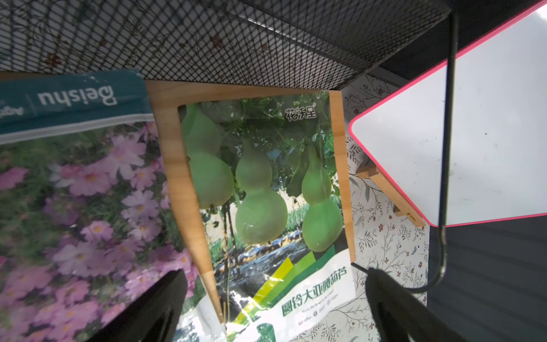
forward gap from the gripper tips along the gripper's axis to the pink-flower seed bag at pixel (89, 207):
0.012 m
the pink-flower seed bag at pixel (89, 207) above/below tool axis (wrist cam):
up 0.032 m
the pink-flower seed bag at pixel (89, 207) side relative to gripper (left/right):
left
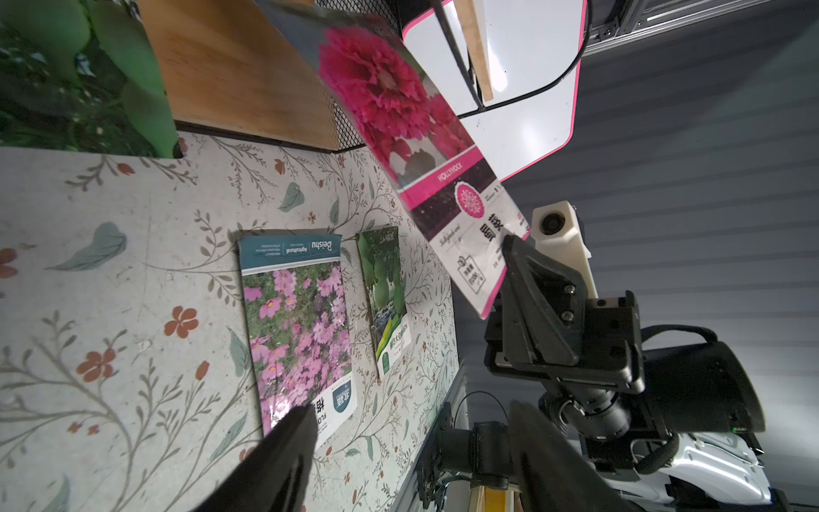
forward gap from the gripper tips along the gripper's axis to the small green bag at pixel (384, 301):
0.254 m
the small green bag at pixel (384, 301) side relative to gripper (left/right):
left
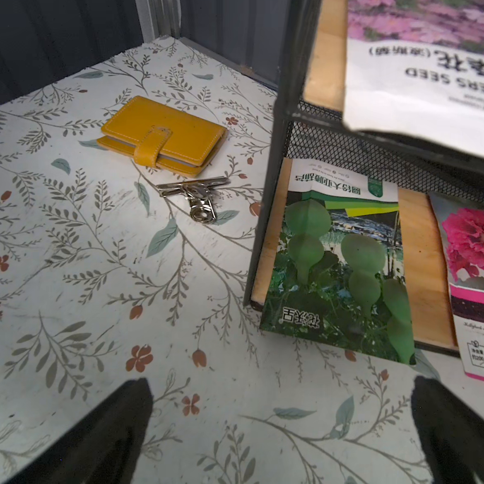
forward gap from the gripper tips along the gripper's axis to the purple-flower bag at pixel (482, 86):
0.036 m
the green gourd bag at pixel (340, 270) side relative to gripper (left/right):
right
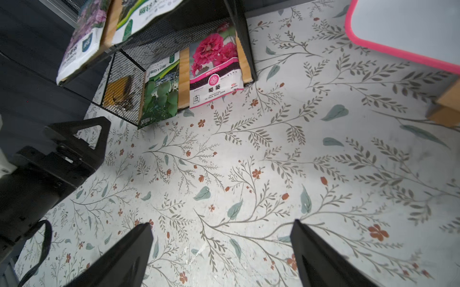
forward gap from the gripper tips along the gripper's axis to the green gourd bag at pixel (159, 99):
0.321 m
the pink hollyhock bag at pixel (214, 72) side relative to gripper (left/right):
left
